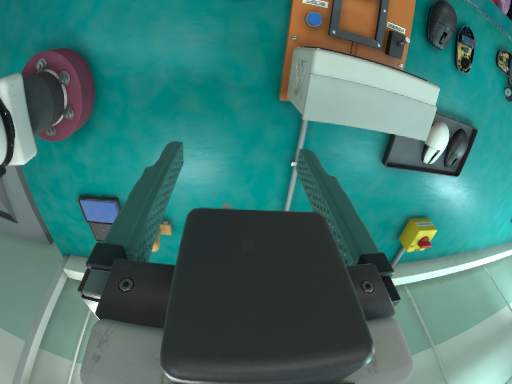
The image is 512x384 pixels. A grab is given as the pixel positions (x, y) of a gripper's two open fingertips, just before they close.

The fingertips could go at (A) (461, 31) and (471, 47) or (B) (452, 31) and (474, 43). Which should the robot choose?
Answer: B

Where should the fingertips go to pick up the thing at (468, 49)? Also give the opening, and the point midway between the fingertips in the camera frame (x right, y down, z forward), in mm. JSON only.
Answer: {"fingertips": [[452, 45], [475, 53]], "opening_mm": 85, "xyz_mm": [434, -297, 300]}

